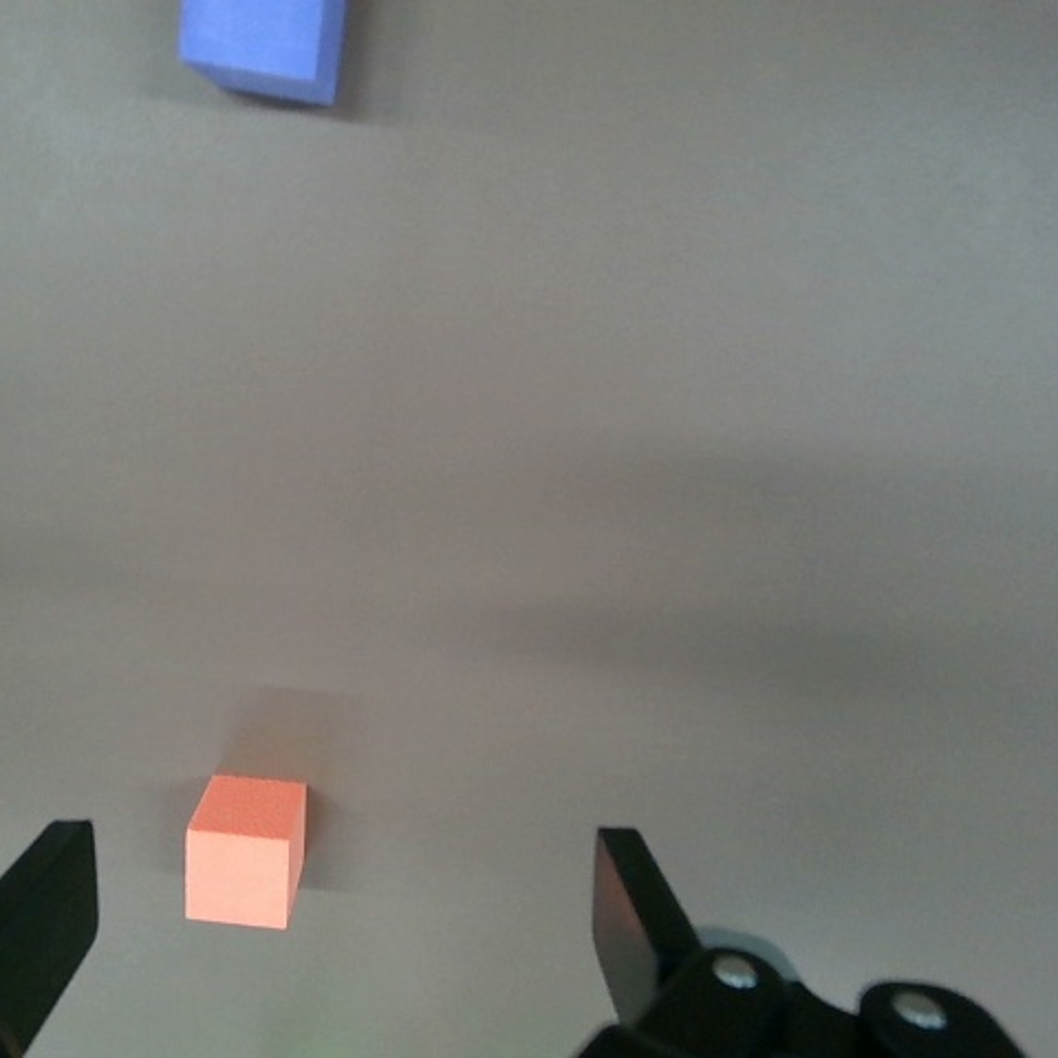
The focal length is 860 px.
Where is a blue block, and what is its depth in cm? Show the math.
Position in the image: (254, 45)
Opposite edges: (179, 52), (340, 52)
Size in pixels = 340 − 179 = 161 px
Physical size ≈ 7.2 cm
Distance from the camera = focal length × physical size / size in pixels = 860 × 7.2 / 161 = 38.5 cm
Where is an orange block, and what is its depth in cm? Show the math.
Position in the image: (243, 854)
Opposite edges: (237, 922), (251, 780)
Size in pixels = √((251 − 237)² + (922 − 780)²) = 143 px
Physical size ≈ 8.2 cm
Distance from the camera = focal length × physical size / size in pixels = 860 × 8.2 / 143 = 49.3 cm
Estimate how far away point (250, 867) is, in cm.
49.0
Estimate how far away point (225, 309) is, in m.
0.45
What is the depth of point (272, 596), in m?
0.50
